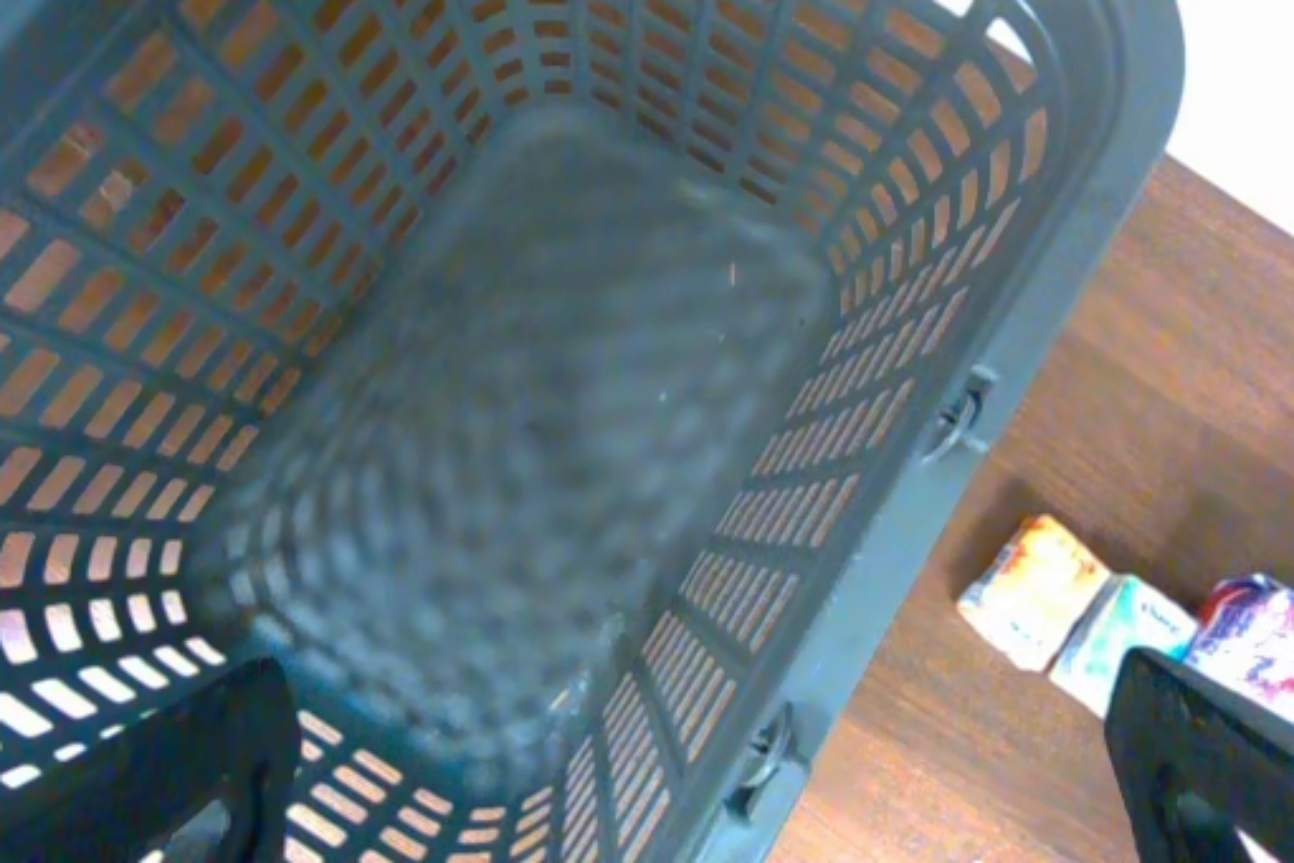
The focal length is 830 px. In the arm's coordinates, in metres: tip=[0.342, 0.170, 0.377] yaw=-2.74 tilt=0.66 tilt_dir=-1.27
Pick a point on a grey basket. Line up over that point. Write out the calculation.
Grey basket: at (196, 120)
Going straight down, the gripper lands at: (651, 602)
Error right in the picture ≈ -0.172 m
Error up in the picture ≈ 0.174 m
Picture right, in the arm's axes = (cos(yaw), sin(yaw)) = (cos(-2.74), sin(-2.74)) = (-0.920, -0.391)
Picture up, in the arm's axes = (-sin(yaw), cos(yaw)) = (0.391, -0.920)
Move = error right * picture right + error up * picture up = -0.172 * (-0.920, -0.391) + 0.174 * (0.391, -0.920) = (0.226, -0.093) m
Target = tip + move = (0.342, 0.170) + (0.226, -0.093) = (0.568, 0.077) m
Length of the move = sqrt(0.226^2 + (-0.093)^2) = 0.244 m
Already lined up (within 0.02 m)? 0.244 >= 0.02, so no
